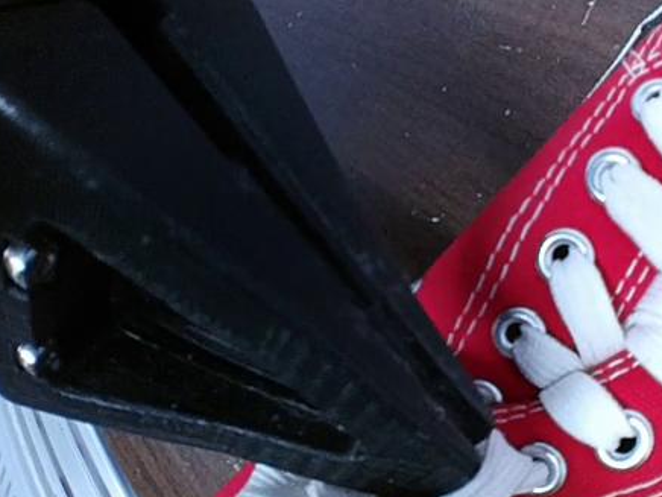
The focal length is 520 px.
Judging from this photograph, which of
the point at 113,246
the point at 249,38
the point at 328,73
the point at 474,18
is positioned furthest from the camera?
the point at 328,73

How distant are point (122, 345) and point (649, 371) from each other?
81mm

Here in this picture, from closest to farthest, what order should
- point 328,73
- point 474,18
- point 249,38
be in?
1. point 249,38
2. point 474,18
3. point 328,73

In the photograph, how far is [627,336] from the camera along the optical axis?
0.237 feet

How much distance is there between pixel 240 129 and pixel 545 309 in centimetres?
5.6

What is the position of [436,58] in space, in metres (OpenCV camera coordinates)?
(0.032, -0.060, 0.152)

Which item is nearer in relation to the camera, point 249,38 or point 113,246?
point 113,246

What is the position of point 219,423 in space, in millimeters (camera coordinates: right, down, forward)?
(-16, 24, 69)

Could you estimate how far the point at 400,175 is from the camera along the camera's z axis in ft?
0.492

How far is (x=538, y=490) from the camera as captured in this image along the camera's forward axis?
6.9 cm

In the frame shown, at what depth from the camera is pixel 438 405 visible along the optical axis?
6.8cm

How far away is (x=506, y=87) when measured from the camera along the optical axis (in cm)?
13.6

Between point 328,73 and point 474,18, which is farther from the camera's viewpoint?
point 328,73

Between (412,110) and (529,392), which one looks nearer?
(529,392)

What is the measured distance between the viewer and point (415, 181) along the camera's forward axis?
0.147 metres

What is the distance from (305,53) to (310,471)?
0.156m

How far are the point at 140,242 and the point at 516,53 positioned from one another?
5.04 inches

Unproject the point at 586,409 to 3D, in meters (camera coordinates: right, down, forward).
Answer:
(0.038, 0.025, 0.068)

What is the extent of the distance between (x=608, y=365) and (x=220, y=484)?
13.8 centimetres

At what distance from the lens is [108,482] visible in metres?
0.200

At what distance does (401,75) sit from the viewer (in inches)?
6.22

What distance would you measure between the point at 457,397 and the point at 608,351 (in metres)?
0.028

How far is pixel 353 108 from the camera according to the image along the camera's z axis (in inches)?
6.52
